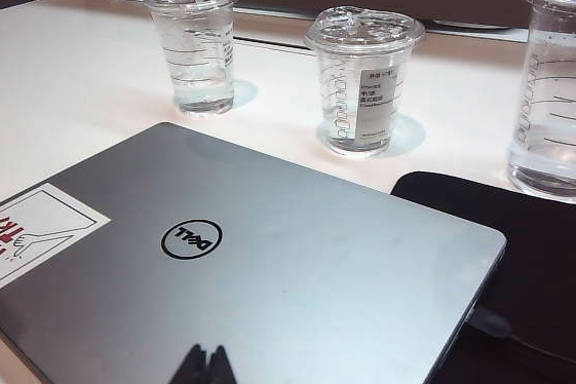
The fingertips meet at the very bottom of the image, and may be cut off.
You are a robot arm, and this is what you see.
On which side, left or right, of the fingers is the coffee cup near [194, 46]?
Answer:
The answer is left.
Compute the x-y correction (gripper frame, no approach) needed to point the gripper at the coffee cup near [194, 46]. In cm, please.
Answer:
Go 5.9 centimetres left and 4.4 centimetres down.
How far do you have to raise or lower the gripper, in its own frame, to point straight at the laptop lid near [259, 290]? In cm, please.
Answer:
It's 10.6 centimetres down.
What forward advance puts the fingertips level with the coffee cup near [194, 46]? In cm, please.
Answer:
Approx. 40.3 centimetres.
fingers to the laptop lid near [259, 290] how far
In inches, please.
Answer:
About 6.6 inches.
